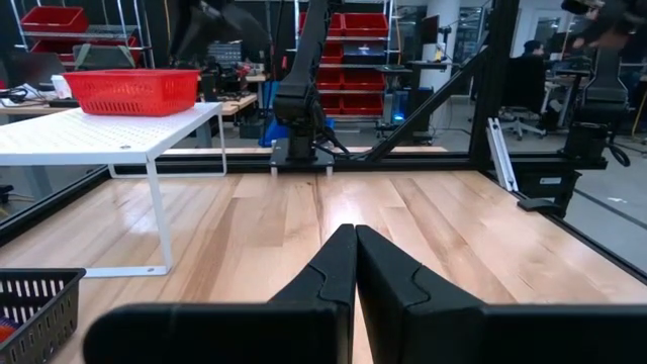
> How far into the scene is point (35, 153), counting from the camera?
0.292 m
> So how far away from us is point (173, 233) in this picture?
0.429 m
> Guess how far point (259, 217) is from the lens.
0.474 m
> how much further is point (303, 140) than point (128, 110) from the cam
0.172 m
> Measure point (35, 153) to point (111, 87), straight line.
0.196 m
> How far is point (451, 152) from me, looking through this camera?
0.707 m
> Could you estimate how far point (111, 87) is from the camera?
0.452 m
